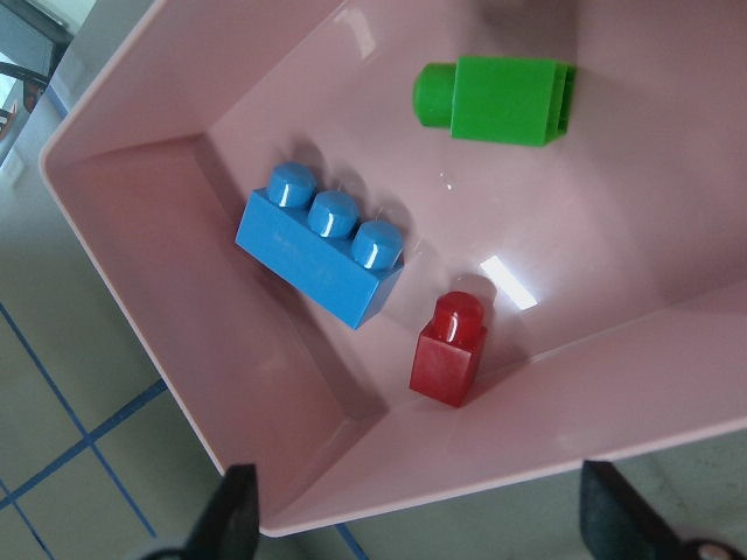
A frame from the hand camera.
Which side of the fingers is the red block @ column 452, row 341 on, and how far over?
Right 29 millimeters
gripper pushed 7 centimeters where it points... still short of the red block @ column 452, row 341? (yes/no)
Yes
